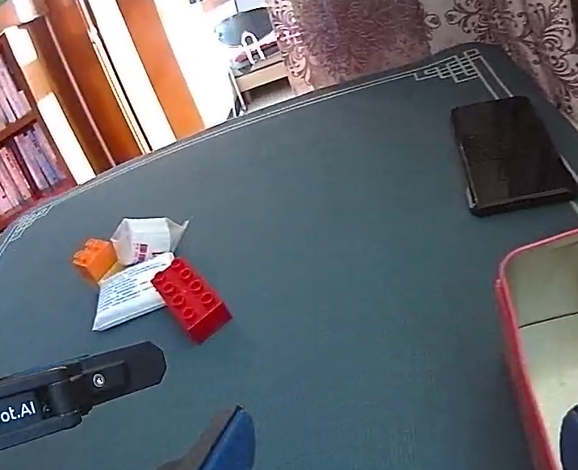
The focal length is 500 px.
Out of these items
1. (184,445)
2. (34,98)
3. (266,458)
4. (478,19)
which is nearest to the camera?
(266,458)

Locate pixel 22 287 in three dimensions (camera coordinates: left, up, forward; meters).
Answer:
(0.329, -0.053, 0.540)

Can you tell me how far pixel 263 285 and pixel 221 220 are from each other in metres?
0.120

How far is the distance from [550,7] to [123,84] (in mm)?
1472

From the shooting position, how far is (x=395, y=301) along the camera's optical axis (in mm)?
293

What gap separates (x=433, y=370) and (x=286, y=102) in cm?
47.3

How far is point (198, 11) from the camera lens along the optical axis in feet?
10.118

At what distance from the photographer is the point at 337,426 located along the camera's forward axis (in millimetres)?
240

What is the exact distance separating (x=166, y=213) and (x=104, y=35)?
1232mm

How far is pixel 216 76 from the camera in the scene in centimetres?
321.2

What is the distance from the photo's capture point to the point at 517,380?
0.186 metres

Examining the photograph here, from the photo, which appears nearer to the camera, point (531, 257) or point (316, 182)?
point (531, 257)

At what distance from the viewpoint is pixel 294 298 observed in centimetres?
33.2

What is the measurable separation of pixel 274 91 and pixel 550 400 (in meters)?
3.606

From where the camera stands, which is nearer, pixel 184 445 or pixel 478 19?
pixel 184 445

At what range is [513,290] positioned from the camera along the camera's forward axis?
20.9cm

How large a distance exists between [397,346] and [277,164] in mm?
281

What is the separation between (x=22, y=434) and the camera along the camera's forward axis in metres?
0.133

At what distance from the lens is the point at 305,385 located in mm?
270

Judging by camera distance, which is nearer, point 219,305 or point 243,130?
point 219,305

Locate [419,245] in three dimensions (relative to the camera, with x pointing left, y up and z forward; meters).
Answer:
(-0.087, -0.007, 0.324)

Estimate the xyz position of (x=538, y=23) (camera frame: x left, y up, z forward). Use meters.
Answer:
(-0.193, 0.181, 0.346)

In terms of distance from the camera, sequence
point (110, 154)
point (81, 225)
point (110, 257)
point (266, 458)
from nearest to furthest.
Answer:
point (266, 458) < point (110, 257) < point (81, 225) < point (110, 154)
